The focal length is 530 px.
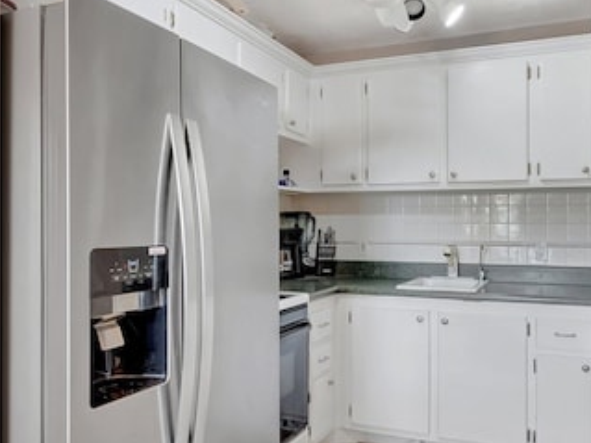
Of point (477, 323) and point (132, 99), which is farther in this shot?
point (477, 323)

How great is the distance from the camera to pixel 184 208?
1.36 m

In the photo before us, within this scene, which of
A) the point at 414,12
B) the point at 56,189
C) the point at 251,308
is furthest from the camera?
the point at 414,12

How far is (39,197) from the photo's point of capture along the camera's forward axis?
1109 mm

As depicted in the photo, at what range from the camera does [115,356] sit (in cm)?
126

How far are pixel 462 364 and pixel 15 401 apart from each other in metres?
2.22

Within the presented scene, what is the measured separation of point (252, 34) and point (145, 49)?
162cm

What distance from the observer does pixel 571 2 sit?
9.24 ft

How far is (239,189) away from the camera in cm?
165

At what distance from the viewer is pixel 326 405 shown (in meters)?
2.93

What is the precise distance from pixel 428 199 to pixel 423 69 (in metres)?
0.81

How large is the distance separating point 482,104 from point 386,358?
156cm

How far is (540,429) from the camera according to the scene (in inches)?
101

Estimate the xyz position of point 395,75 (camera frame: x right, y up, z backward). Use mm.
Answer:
(625, 894, -3278)

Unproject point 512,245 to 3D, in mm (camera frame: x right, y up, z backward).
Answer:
(1344, -151, -3196)

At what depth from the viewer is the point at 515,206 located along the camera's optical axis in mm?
3197

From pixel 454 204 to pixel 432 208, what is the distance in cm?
14

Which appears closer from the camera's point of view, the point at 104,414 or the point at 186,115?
the point at 104,414

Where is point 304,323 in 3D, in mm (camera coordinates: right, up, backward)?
(53, -495, -2556)

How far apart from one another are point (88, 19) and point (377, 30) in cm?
247

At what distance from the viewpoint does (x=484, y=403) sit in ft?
8.82

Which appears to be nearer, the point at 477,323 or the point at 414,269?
the point at 477,323

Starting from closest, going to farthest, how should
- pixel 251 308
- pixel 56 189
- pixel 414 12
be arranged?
pixel 56 189 < pixel 251 308 < pixel 414 12
